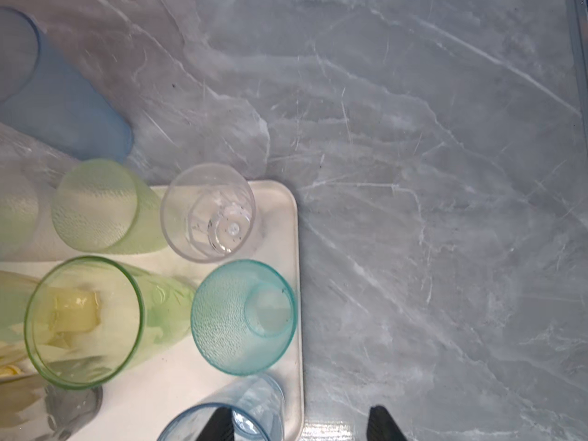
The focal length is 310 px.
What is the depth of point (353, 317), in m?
0.342
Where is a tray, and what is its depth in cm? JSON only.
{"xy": [175, 378], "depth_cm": 33.9}
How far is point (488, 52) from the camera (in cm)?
38.1
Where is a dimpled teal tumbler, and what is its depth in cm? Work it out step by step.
Pixel: (243, 302)
Edge pixels: (203, 356), (283, 277)
Span in the image = √((283 - 203)² + (356 - 277)²) = 112 px
True span ≈ 7.9 cm
Distance = focal length × true span / span in the image = 310 × 7.9 / 112 = 21.9 cm
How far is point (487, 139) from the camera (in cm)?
36.5
